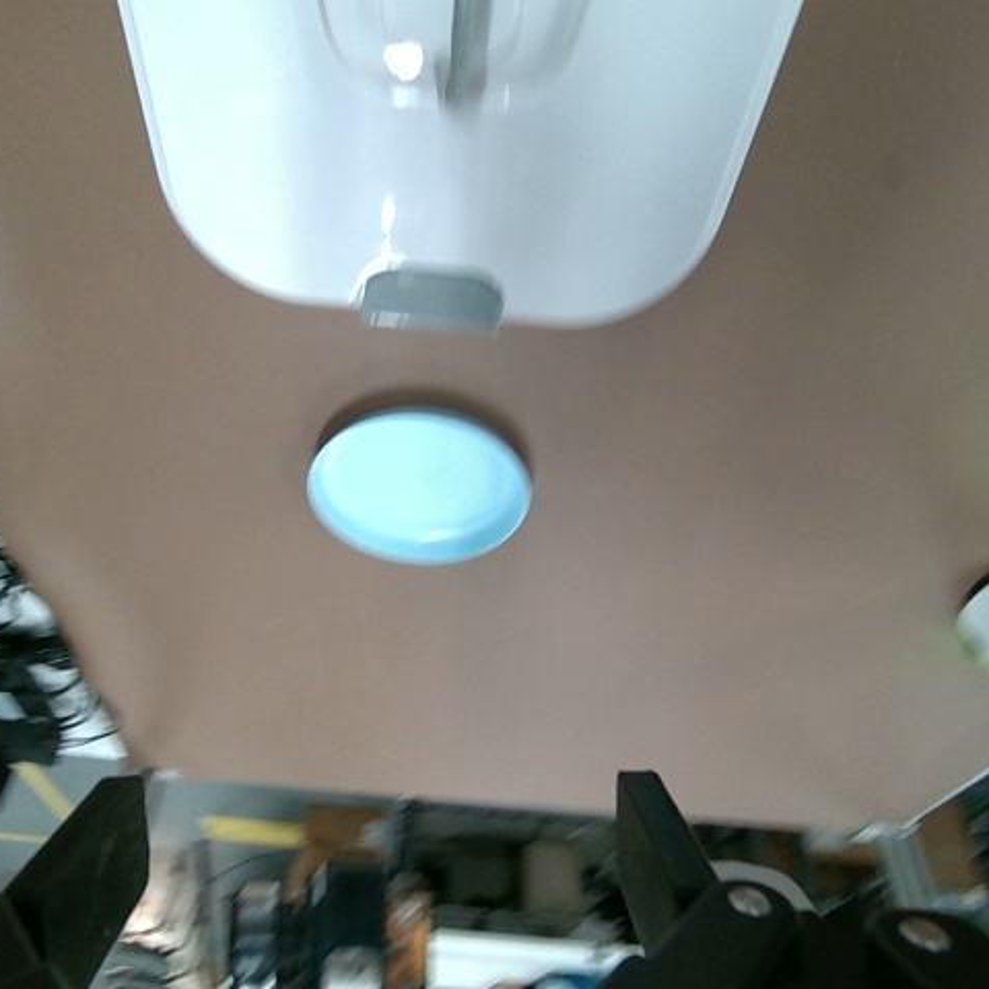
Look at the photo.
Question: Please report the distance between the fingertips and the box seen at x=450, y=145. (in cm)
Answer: 25.0 cm

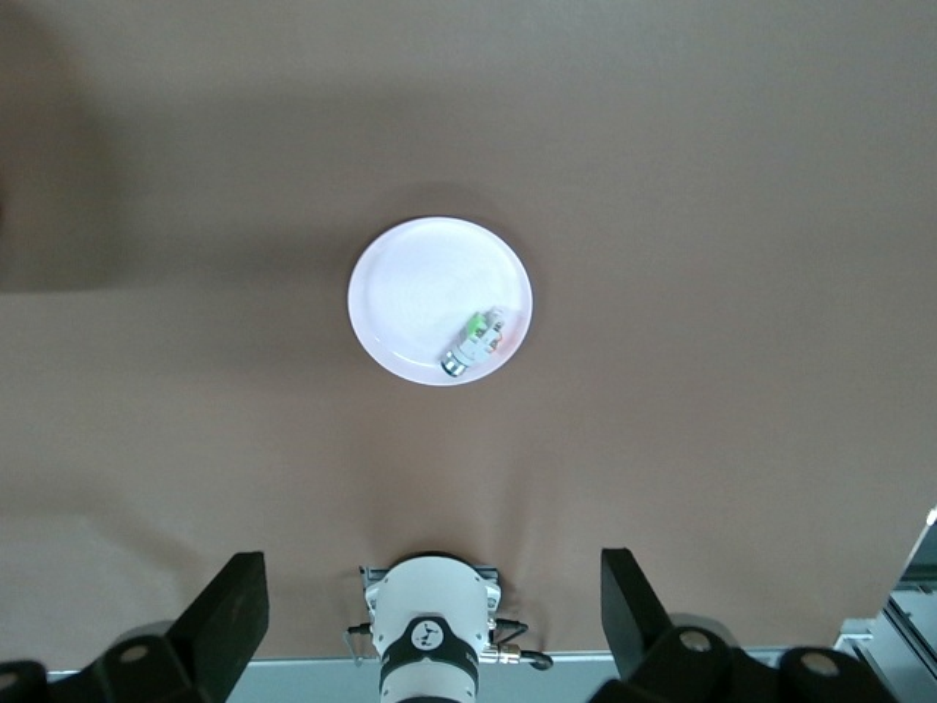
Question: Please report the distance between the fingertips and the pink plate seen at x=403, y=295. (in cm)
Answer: 43.3 cm

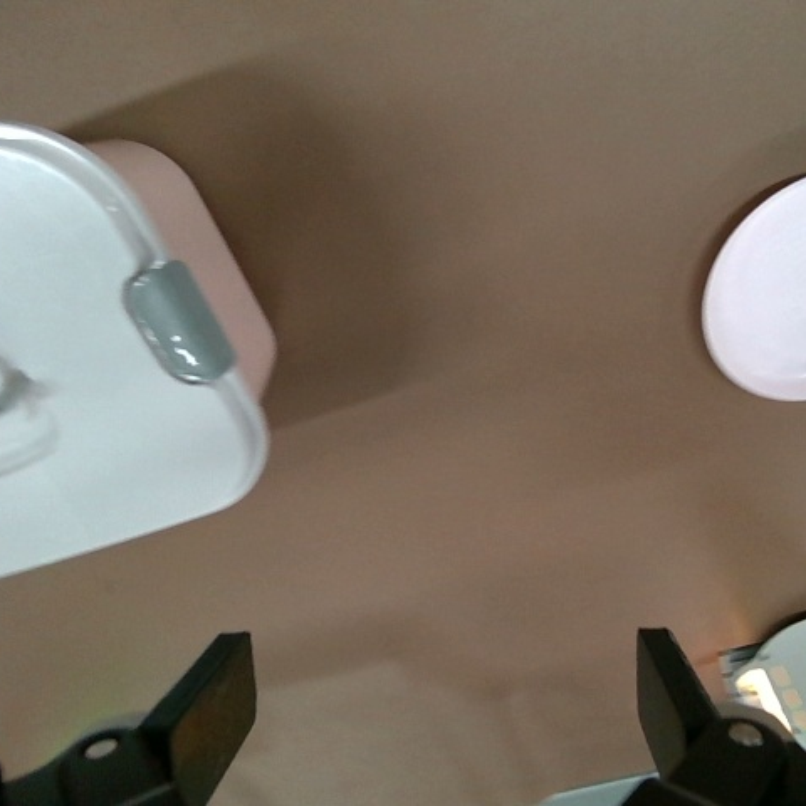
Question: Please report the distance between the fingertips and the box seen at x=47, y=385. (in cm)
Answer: 31.2 cm

